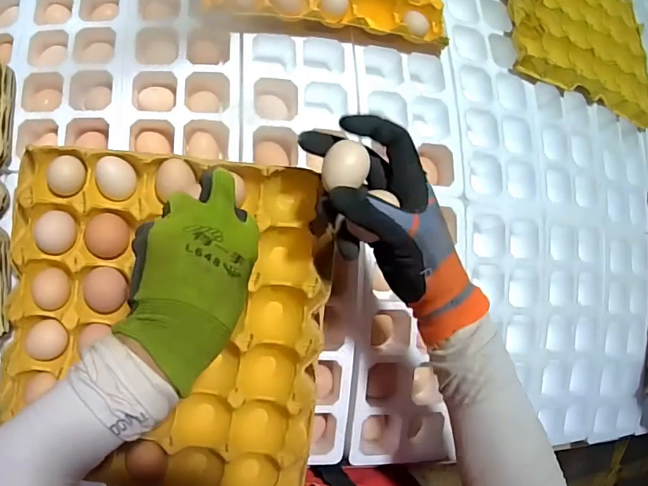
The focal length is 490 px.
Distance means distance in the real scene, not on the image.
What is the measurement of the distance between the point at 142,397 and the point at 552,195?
0.556m

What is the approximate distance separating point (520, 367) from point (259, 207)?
38.5 cm

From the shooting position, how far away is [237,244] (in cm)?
31.4

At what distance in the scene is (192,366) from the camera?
283mm

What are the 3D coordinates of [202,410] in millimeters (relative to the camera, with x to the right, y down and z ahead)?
(-105, 152, 412)

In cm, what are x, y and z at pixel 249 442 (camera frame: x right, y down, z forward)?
(-5.8, 17.6, 40.2)

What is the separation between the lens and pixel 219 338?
0.298 metres

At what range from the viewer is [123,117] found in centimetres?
46.3

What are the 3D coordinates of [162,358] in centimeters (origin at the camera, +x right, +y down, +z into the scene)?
(-9.4, 6.9, 26.9)

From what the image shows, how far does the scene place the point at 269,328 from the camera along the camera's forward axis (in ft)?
1.429

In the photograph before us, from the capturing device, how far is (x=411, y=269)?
33.7cm

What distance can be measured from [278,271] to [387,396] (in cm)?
23.0

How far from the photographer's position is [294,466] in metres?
0.411

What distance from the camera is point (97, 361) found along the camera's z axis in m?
0.255

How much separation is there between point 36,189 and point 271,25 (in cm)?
30.8

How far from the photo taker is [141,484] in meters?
0.376
